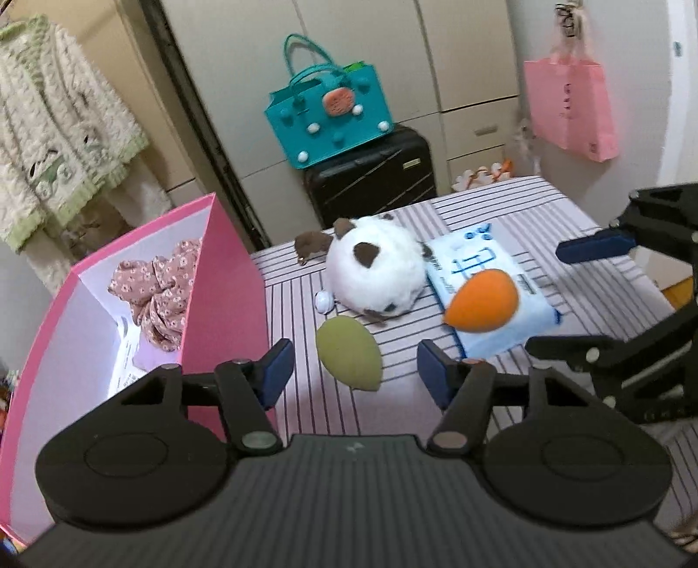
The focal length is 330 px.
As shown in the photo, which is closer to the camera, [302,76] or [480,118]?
[302,76]

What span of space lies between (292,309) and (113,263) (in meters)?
0.199

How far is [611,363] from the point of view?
10.4 cm

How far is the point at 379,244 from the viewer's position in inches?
8.96

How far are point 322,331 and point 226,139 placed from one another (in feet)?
2.851

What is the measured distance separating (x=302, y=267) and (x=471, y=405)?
0.891 ft

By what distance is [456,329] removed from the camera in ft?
0.721

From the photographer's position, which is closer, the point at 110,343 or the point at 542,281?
the point at 542,281

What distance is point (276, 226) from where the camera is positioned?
111.3 centimetres

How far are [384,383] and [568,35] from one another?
95.3 cm

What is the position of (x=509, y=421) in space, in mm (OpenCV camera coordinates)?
(100, 97, 174)

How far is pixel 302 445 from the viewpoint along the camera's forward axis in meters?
0.057

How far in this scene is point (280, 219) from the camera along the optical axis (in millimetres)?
1101

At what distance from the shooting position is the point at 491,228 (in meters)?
0.304

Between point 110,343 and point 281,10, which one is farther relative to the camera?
point 281,10

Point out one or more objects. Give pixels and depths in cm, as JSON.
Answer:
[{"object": "pink bag", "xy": [572, 105], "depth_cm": 65.2}, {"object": "striped table", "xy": [545, 206], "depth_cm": 30.9}, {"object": "floral cloth", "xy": [162, 280], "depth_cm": 21.6}, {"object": "green egg-shaped sponge", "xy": [348, 358], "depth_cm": 20.8}, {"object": "teal bag", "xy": [330, 118], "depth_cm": 75.8}, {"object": "pink box", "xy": [227, 280], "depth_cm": 22.6}]

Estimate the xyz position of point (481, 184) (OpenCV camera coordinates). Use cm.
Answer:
(47.4, -31.0, 109.7)

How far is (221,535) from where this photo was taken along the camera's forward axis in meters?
0.031
